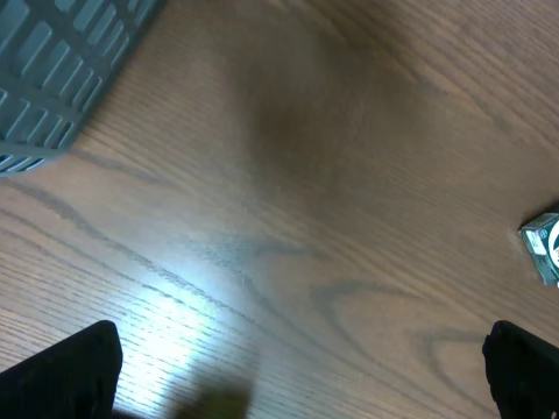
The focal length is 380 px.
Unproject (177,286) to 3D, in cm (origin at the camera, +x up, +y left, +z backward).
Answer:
(-6.6, 8.7, -32.8)

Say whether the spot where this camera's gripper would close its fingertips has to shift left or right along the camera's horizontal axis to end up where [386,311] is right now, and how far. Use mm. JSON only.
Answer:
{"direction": "right", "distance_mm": 95}

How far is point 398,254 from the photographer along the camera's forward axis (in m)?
0.346

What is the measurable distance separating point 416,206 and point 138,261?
0.252 meters

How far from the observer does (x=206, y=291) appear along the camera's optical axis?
0.330 meters

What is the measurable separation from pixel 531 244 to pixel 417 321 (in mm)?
133

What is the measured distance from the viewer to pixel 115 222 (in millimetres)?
322

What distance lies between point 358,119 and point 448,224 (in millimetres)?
131

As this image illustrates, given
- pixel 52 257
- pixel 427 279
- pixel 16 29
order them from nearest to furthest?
pixel 16 29 → pixel 52 257 → pixel 427 279

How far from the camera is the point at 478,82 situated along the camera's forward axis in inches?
13.82

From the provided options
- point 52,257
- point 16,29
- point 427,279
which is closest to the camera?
point 16,29

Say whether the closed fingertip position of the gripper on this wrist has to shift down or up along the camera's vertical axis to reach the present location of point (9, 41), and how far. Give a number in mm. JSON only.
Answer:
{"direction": "up", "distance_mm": 106}

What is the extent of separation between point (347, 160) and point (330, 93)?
2.42 inches

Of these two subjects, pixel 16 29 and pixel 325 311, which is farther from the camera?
pixel 325 311

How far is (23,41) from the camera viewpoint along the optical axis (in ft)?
0.579

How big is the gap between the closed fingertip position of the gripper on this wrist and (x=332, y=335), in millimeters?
263

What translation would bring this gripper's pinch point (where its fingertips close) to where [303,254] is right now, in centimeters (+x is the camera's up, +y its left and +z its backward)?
(-0.6, -1.7, -24.2)

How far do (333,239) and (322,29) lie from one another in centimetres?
18.8

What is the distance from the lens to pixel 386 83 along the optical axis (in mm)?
342

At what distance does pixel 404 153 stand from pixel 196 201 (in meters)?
0.193

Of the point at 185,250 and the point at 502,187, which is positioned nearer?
the point at 185,250

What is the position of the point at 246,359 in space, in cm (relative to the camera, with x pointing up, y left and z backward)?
(-13.2, 2.9, -33.4)

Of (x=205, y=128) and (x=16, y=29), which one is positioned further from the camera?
(x=205, y=128)

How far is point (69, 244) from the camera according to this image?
0.319 meters

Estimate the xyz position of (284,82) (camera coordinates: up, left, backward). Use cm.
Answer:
(11.2, -0.5, -33.3)

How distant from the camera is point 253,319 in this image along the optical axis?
33.4 centimetres

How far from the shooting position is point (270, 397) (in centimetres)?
33.7
